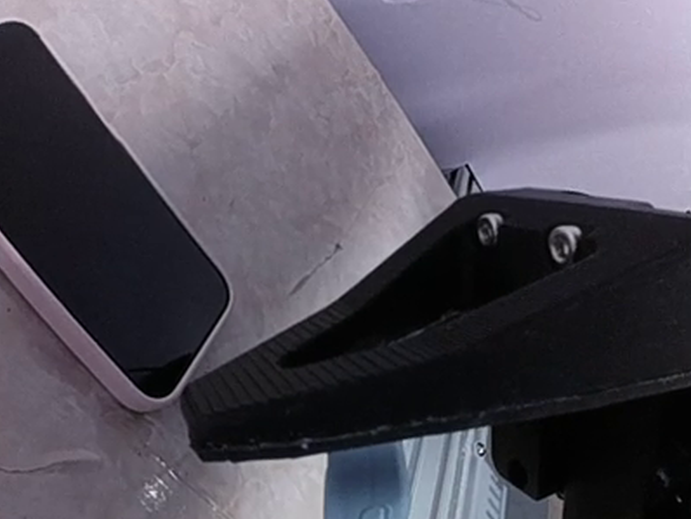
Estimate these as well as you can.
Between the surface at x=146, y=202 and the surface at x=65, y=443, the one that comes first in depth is the surface at x=65, y=443.
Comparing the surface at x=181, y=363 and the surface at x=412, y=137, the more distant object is the surface at x=412, y=137.
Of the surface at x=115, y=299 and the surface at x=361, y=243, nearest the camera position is the surface at x=115, y=299.
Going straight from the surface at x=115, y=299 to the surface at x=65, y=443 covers 52mm.
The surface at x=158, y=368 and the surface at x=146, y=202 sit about 66mm from each other.
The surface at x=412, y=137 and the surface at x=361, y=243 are 199mm apart.
